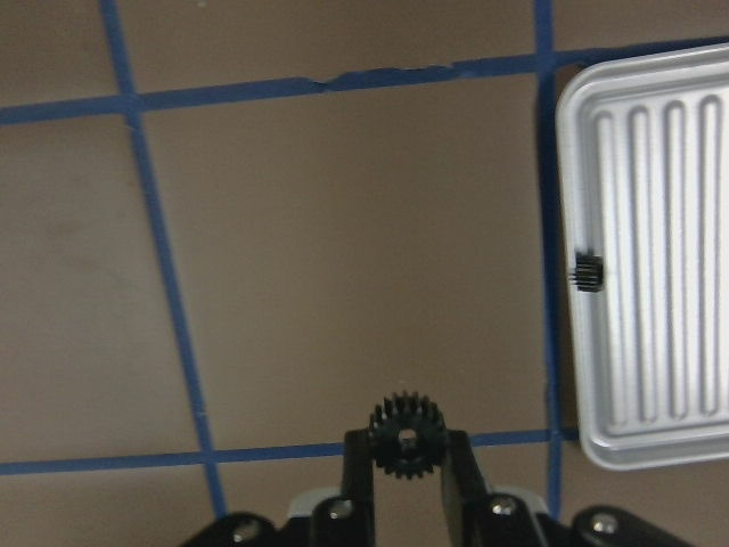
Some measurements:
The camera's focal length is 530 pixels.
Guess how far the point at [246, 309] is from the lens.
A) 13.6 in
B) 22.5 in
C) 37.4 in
A)
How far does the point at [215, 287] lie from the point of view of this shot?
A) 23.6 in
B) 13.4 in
B)
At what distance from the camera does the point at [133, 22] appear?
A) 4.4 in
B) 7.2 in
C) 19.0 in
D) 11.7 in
D)
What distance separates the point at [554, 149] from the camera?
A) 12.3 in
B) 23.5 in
A)
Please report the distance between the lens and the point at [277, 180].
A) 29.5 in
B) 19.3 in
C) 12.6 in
C)
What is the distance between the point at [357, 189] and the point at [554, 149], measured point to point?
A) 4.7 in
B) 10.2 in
A)
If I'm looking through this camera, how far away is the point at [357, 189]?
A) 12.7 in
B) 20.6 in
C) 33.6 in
A)
